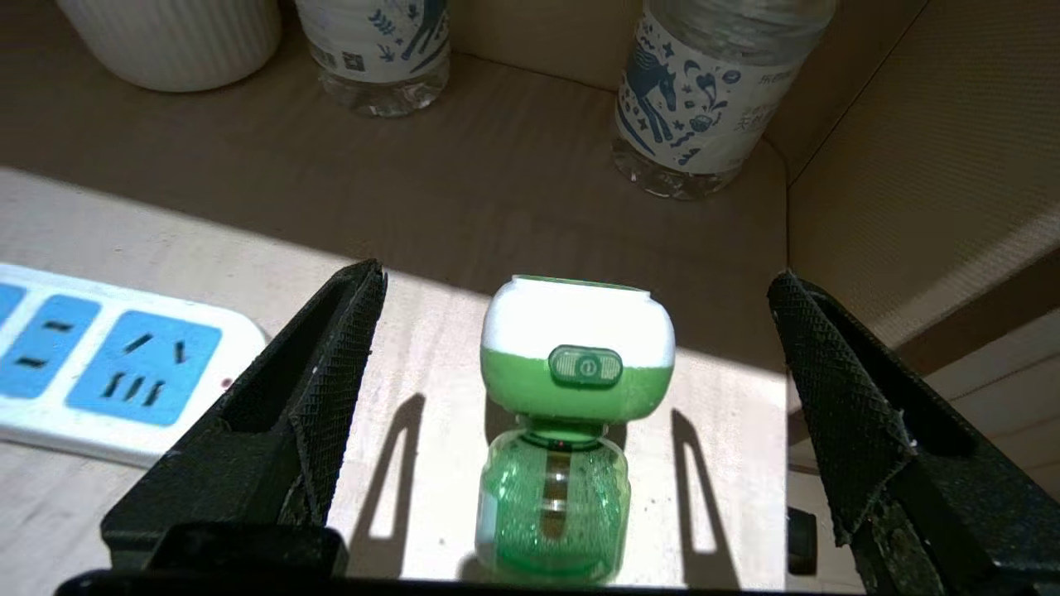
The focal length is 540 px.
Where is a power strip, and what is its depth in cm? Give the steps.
Position in the image: (122, 358)
Endpoints: (101, 457), (135, 290)
Size in the image = √((135 − 101)² + (457 − 290)²) = 170 px
Real size ≈ 5.4 cm
Depth = focal length × real size / size in the image = 540 × 5.4 / 170 = 17.2 cm
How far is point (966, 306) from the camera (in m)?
0.14
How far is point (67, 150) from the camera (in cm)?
24.3
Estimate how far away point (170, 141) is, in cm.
25.1
